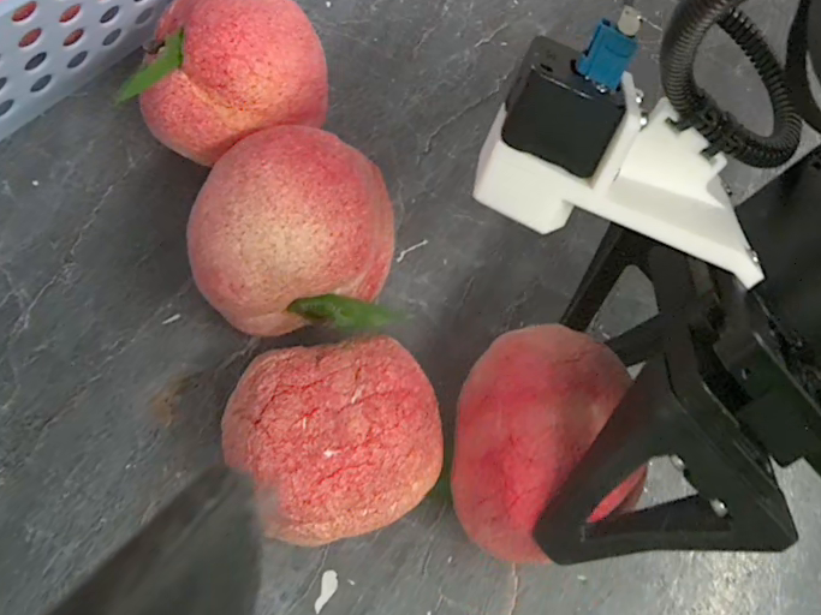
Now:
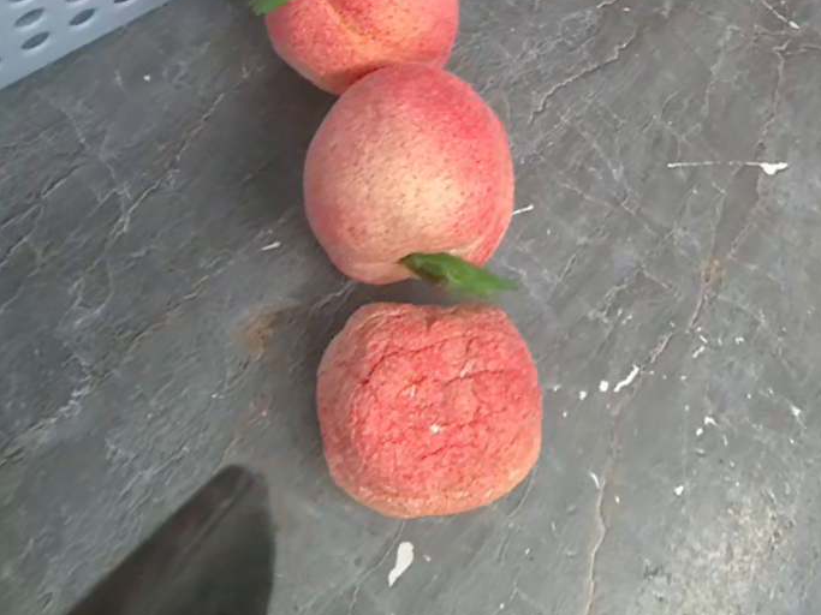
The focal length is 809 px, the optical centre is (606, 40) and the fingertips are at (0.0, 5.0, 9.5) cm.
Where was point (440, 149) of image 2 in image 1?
[305, 198]
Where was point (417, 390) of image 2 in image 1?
[309, 421]
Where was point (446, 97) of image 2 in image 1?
[311, 150]
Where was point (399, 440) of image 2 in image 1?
[295, 469]
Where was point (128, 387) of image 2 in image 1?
[41, 472]
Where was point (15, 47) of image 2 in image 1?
out of view
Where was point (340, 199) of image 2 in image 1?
[217, 260]
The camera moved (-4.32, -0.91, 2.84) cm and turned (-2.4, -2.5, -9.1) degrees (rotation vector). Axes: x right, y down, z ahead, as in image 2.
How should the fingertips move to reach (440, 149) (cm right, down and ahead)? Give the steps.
Same point in image 1: (305, 198)
Lens distortion: small
Without the rotation = (305, 198) rotated by (2.4, 2.5, 9.1) degrees = (328, 115)
Shift in x = 328 - 440 = -112 px
Pixels from centre = 328 - 606 = -278 px
Depth = (focal length × move right - pixels from centre × move ahead) / shift = (809 × (-4.32) - (-278) × 2.84) / (-112) = (-3494.88 - (-789.52)) / (-112) = -2705.36 / (-112) = 24.2 cm
Right of the camera ≈ -4.9 cm
Down from the camera ≈ 3.0 cm
Offset = (right, down, depth) - fingertips = (-4.9, 3.0, 24.2) - (0.0, 5.0, 9.5) = (-4.9, -2.0, 14.7) cm
If I closed now, would that point be between the fingertips? no
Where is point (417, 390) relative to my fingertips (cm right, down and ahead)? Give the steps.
Same point in image 1: (309, 421)
Lens distortion: small
Without the rotation = (309, 421) rotated by (2.4, 2.5, 9.1) degrees = (301, 328)
Shift in x = 301 - 417 = -116 px
Pixels from centre = 301 - 606 = -305 px
Depth = (focal length × move right - pixels from centre × move ahead) / shift = (809 × (-4.32) - (-305) × 2.84) / (-116) = (-3494.88 - (-866.2)) / (-116) = -2628.68 / (-116) = 22.7 cm
Right of the camera ≈ -5.3 cm
Down from the camera ≈ 9.2 cm
Offset = (right, down, depth) - fingertips = (-5.3, 9.2, 22.7) - (0.0, 5.0, 9.5) = (-5.3, 4.2, 13.2) cm
If I closed now, would that point be between the fingertips? no
